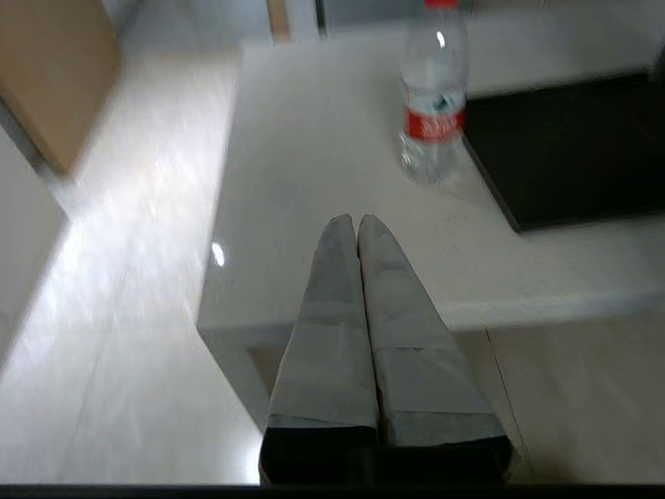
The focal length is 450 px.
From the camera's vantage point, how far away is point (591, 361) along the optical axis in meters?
1.23

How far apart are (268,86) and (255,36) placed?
269.7 cm

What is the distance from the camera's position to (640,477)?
3.452 feet

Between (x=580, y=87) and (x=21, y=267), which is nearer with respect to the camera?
(x=580, y=87)

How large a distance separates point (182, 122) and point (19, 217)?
1.06 metres

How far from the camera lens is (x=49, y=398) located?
4.513 ft

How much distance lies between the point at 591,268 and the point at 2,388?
170.3 cm

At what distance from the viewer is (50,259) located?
5.827 ft

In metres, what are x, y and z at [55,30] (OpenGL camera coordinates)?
(-1.383, 1.090, -2.181)

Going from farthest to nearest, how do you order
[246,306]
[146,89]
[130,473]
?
[146,89], [130,473], [246,306]

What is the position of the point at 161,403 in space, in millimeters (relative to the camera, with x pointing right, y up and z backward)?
(-518, -467, -1333)

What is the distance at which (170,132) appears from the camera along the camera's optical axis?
2.38 meters

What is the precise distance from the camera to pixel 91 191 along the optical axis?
2.08 meters

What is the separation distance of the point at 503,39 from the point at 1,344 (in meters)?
1.72

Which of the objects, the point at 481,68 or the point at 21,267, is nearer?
the point at 481,68

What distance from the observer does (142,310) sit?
1.57m

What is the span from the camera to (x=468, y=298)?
1.428 feet
